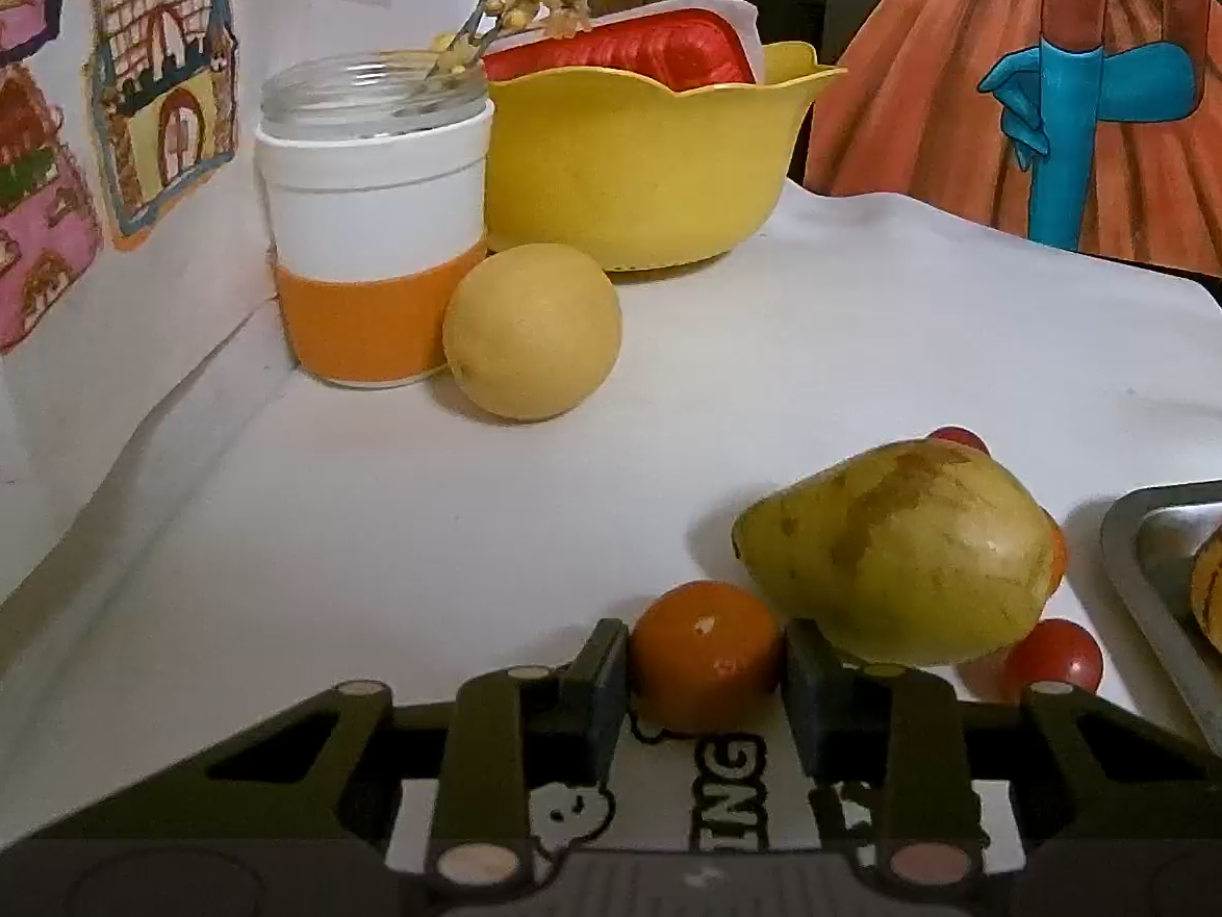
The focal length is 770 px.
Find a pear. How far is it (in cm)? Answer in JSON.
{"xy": [914, 551], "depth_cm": 14.8}
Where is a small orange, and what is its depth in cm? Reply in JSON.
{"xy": [706, 650], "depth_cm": 14.6}
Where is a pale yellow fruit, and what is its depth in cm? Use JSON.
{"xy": [532, 326], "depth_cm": 22.5}
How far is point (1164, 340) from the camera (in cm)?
36.2
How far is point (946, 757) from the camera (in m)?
0.081
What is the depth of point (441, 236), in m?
0.236
